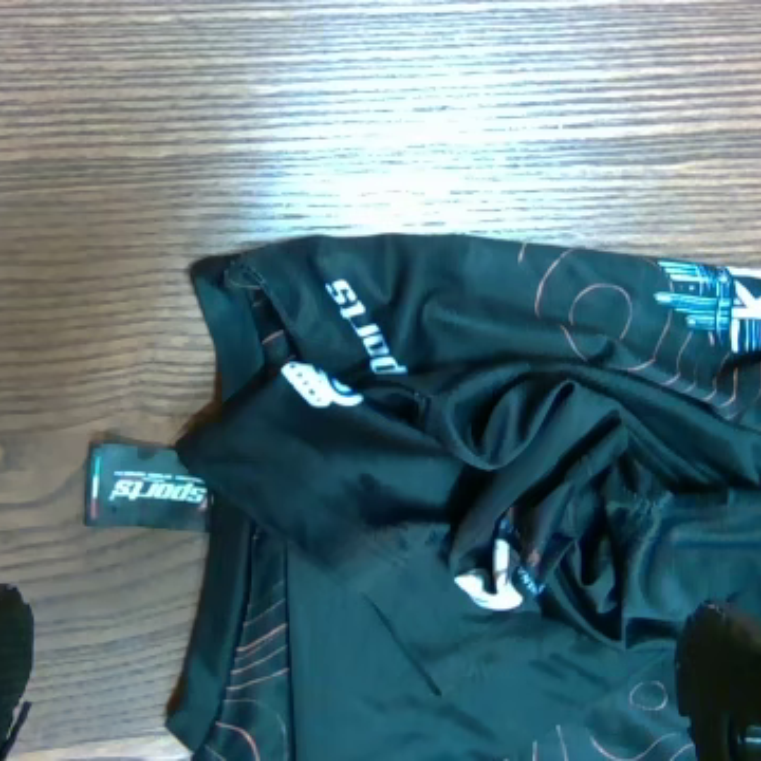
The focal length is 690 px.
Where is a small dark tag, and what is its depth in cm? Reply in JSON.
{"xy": [149, 495], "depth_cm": 24.5}
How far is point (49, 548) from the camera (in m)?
0.244
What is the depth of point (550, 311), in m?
0.253
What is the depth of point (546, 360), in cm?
24.8
